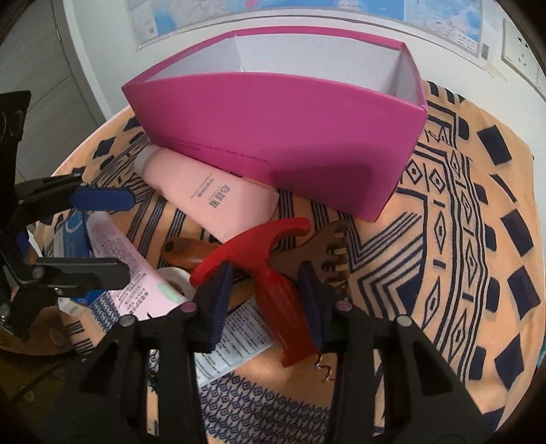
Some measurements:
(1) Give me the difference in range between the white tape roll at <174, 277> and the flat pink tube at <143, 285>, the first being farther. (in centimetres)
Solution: 2.1 cm
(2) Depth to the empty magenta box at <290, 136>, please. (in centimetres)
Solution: 12.7 cm
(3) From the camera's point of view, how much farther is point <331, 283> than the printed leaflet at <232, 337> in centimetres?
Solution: 2.2 cm
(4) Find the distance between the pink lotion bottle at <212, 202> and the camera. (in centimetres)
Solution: 16.5 cm
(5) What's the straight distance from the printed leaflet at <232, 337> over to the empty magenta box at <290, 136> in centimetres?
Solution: 13.0 cm
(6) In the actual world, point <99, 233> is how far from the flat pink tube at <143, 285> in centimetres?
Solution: 7.4 cm
